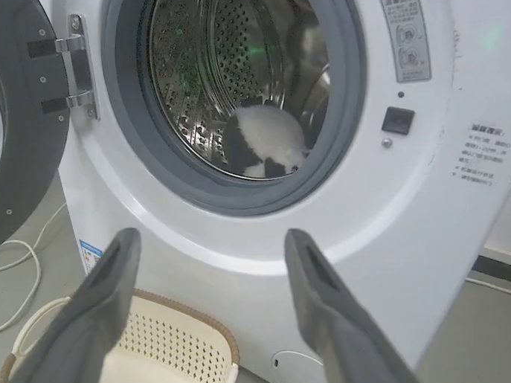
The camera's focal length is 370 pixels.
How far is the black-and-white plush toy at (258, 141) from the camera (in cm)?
66.3
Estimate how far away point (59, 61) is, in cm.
48.2
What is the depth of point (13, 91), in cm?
45.3
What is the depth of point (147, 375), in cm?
64.1
